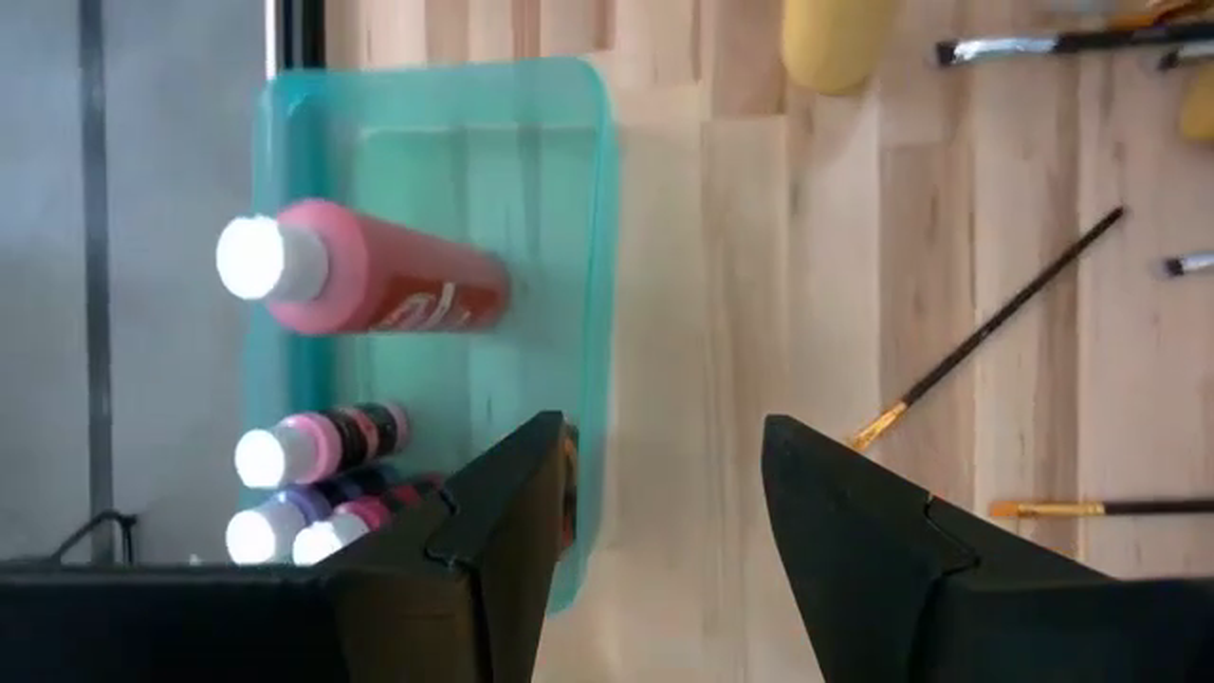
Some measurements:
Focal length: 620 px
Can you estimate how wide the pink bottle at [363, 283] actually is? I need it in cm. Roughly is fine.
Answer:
4
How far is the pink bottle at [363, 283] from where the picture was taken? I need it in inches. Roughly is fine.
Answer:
9
